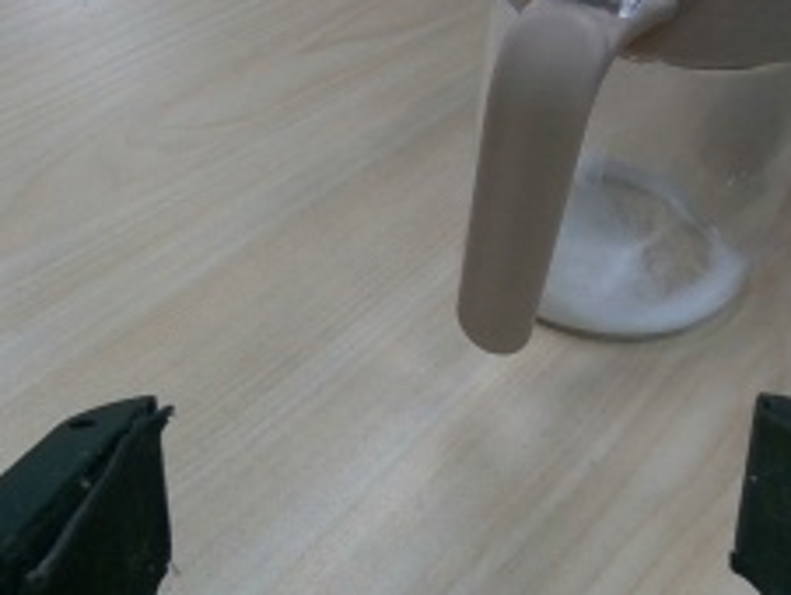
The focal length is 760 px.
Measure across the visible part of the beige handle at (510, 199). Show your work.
Actual span ≈ 6.5 cm
Edge pixels: (459, 318), (595, 7)
Span in the image = sqrt((595 - 459)^2 + (318 - 7)^2) = 339 px
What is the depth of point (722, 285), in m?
0.20
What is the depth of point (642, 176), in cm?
16.3
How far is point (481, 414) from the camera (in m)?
0.18
